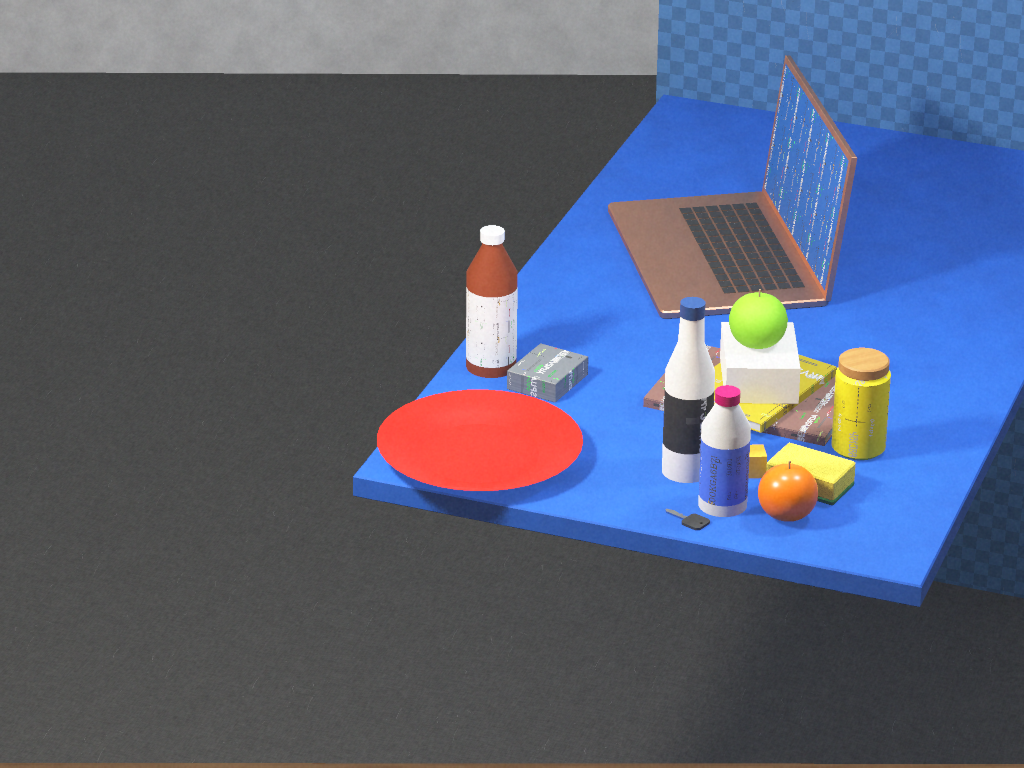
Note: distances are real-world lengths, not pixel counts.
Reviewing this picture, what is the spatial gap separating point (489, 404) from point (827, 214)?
0.578 metres

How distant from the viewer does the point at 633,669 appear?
17.450 ft

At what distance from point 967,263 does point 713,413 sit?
0.775 metres

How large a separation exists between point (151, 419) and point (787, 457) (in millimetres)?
1922

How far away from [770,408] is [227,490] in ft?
5.136

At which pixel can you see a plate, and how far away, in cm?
[479, 440], 438.8 cm

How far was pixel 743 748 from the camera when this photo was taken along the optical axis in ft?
16.860

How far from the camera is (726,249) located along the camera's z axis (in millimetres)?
4841

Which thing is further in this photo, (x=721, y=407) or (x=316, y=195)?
(x=316, y=195)

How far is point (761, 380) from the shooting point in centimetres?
441.9

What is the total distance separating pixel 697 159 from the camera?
512.6 centimetres

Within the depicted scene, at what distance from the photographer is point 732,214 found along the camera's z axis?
4.938 m

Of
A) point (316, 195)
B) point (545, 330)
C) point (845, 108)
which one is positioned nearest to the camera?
point (545, 330)

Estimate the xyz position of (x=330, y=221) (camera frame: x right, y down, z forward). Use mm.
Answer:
(-340, -304, 6650)

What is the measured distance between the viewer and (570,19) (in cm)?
720.4

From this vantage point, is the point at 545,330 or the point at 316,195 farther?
the point at 316,195

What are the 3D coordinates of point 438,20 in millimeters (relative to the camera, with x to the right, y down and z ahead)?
(-149, -737, 7201)

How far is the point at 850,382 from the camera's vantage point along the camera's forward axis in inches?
169.75

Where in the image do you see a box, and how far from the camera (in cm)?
[547, 372], 449.6 cm
